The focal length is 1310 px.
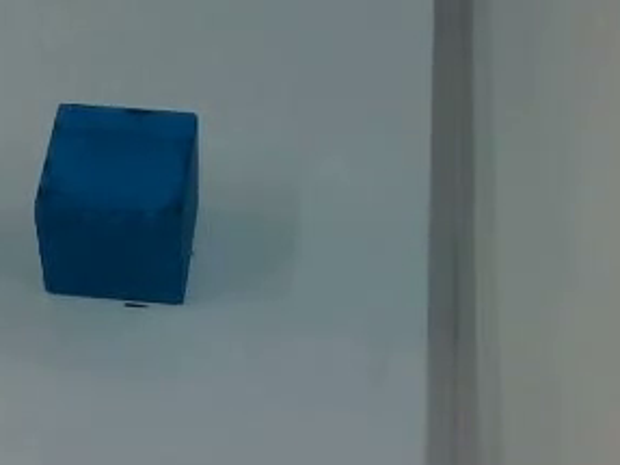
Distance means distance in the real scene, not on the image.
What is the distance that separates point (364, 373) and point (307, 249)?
2.24 inches

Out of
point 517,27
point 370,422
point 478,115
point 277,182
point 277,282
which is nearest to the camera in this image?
point 370,422

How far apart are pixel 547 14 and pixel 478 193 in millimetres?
113

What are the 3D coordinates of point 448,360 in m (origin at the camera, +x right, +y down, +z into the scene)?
(0.047, 0.044, 0.456)

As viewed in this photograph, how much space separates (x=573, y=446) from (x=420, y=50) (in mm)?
189

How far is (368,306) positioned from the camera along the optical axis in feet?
1.534

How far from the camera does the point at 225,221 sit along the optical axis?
1.604 feet

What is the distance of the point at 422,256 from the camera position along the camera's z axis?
0.483 metres

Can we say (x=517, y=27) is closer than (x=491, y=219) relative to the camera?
No

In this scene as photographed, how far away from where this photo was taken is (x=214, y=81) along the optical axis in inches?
21.17

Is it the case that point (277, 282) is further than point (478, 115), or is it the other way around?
point (478, 115)

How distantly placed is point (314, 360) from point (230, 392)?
3.2 cm

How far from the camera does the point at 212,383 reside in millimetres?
443

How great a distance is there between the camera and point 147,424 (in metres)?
0.431

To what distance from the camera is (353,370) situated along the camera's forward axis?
0.449 metres

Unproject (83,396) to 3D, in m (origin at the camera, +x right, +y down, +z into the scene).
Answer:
(-0.076, 0.055, 0.437)

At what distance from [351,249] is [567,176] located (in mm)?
96

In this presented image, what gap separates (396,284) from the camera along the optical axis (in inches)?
18.68

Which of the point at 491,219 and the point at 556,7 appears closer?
the point at 491,219

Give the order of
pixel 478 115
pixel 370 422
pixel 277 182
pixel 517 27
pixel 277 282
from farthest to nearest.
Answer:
1. pixel 517 27
2. pixel 478 115
3. pixel 277 182
4. pixel 277 282
5. pixel 370 422

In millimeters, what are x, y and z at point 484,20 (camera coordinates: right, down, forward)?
(75, -92, 577)

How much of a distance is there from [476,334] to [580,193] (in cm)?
8.3

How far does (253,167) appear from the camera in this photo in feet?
1.667
